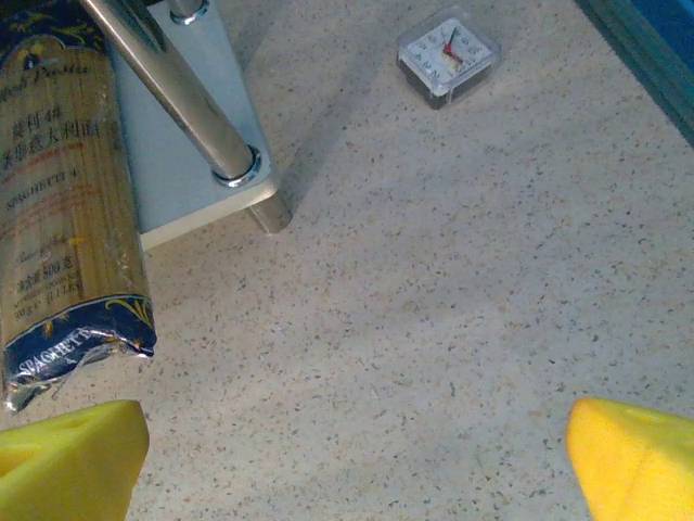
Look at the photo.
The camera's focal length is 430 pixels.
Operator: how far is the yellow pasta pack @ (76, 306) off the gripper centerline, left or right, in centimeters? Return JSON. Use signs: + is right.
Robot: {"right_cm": -13.1}
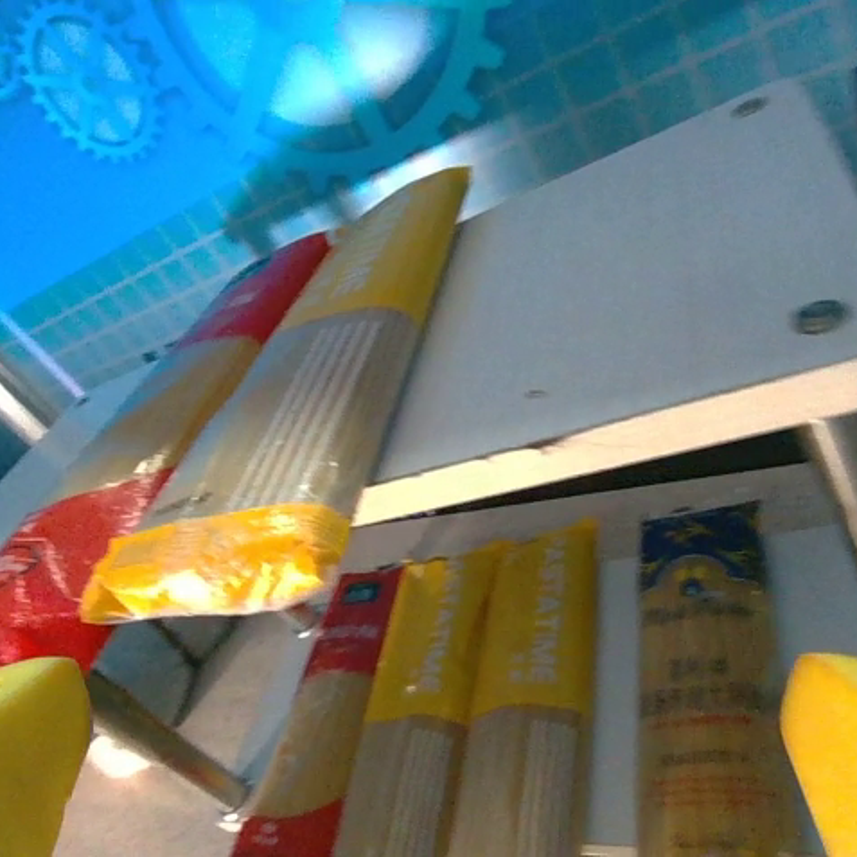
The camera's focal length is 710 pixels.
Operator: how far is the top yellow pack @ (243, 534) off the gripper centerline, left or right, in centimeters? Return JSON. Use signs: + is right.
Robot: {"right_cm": -5.2}
